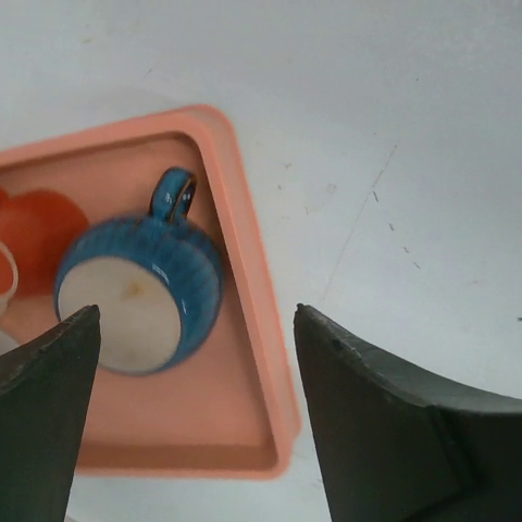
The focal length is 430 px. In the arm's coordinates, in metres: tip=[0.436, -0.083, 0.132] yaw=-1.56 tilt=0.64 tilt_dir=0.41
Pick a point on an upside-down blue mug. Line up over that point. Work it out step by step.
Upside-down blue mug: at (139, 295)
Going straight down, the gripper lands at: (237, 251)
Offset right in the image ≈ -0.037 m
Offset up in the image ≈ -0.013 m
Image right, in the arm's axes = (cos(yaw), sin(yaw)) = (cos(-1.56), sin(-1.56)) = (0.011, -1.000)
Image up, in the arm's axes = (-sin(yaw), cos(yaw)) = (1.000, 0.011)
Move = offset right * image right + offset up * image up = -0.037 * (0.011, -1.000) + (-0.013) * (1.000, 0.011) = (-0.013, 0.037) m
New position = tip + move = (0.436, -0.083) + (-0.013, 0.037) = (0.423, -0.046) m
Distance to move = sqrt((-0.013)^2 + 0.037^2) = 0.039 m
Already lined up (within 0.02 m)? 0.039 >= 0.02, so no
